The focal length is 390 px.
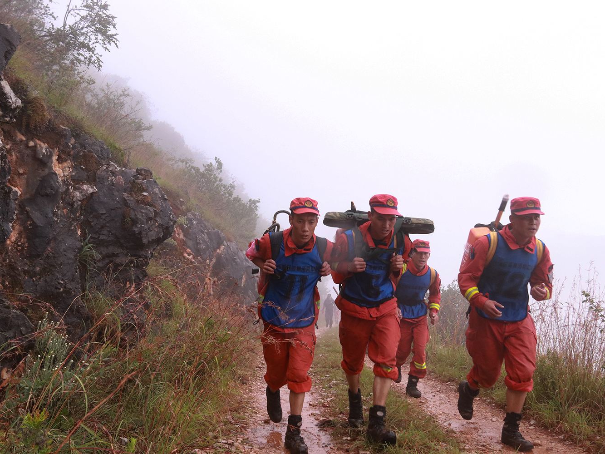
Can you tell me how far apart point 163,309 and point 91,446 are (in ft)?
4.92

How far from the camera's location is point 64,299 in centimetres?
401

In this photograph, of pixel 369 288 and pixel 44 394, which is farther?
pixel 369 288

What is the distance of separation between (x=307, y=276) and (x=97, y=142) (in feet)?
12.3

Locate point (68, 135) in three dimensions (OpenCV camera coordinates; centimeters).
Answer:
(-294, -115, 479)

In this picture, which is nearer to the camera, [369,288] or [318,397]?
[369,288]

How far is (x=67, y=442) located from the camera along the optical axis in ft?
6.60

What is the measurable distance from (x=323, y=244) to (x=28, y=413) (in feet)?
9.27

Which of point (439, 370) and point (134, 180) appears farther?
point (439, 370)

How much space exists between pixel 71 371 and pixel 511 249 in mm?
4302

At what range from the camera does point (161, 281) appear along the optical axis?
569 cm

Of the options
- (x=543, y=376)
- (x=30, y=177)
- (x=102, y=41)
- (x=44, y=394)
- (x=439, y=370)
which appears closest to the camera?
(x=44, y=394)

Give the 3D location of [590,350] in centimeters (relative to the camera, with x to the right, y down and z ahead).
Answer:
(339, 146, 462)

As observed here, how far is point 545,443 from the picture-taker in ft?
13.1

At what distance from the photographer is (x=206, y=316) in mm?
4393

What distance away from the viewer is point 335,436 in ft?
12.8

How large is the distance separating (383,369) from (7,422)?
3.03 m

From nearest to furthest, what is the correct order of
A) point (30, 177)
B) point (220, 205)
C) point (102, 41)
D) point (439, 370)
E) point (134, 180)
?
point (30, 177)
point (134, 180)
point (439, 370)
point (102, 41)
point (220, 205)

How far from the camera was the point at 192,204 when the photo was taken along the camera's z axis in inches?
462

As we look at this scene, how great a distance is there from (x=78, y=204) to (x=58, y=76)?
3.77 meters

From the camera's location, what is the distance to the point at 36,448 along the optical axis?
1.87 metres

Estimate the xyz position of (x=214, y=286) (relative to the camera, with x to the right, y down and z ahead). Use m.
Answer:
(-1.36, 0.92, 5.95)

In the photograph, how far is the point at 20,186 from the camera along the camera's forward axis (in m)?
3.84
